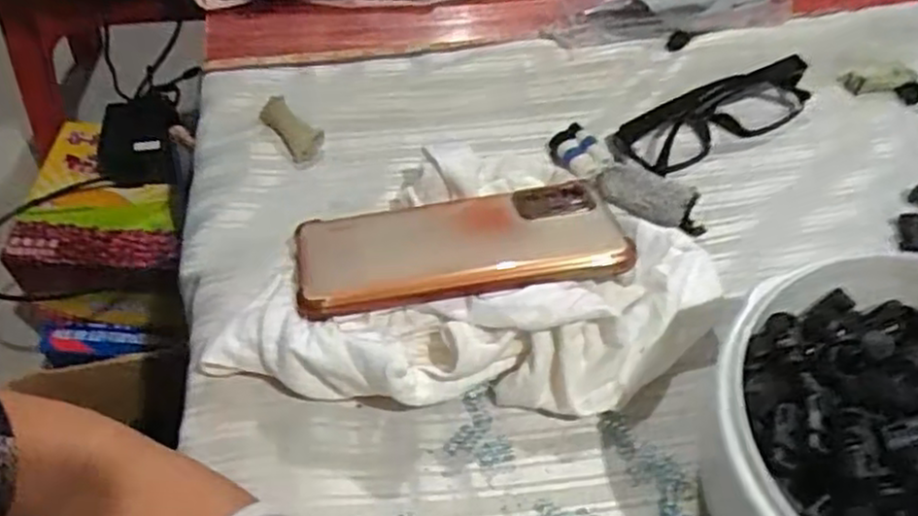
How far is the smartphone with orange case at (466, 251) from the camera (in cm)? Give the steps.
Endpoints: (295, 275), (620, 226)
Physical span ~ 16.6 cm
Span in the image = sqrt((620 - 295)**2 + (275 - 226)**2) = 329 px
Focal length ~ 740 px
Distance from the camera = focal length * physical span / span in the image = 740 * 16.6 / 329 = 37.3 cm
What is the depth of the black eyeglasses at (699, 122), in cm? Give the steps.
Endpoints: (612, 150), (807, 65)
Physical span ~ 12.7 cm
Span in the image = sqrt((807 - 612)**2 + (150 - 65)**2) = 213 px
Distance from the camera = focal length * physical span / span in the image = 740 * 12.7 / 213 = 44.1 cm
